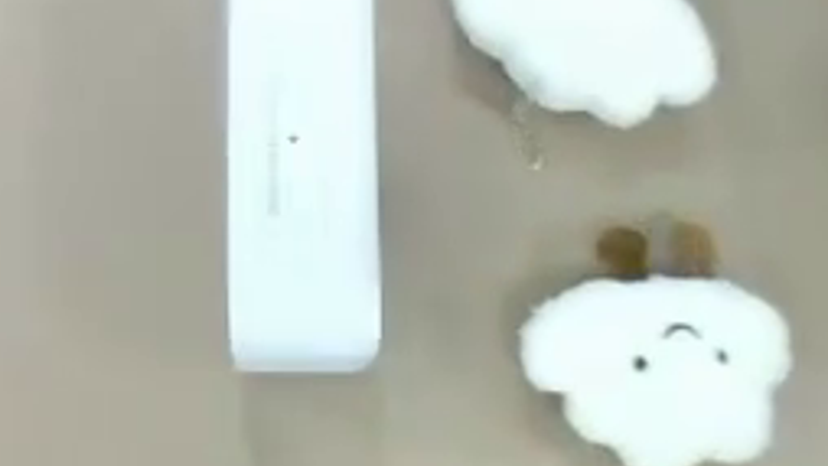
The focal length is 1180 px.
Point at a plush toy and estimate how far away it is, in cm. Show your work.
Pixel: (663, 360)
Opposite edges: (593, 282), (758, 458)
Apparent size = √((758 - 593)² + (458 - 282)²) = 241 px
Actual size ≈ 9.1 cm
Distance = focal length · actual size / apparent size = 1180 · 9.1 / 241 = 44.6 cm
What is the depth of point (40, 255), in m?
0.404
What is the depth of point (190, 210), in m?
0.419
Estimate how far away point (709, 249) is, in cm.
44.6
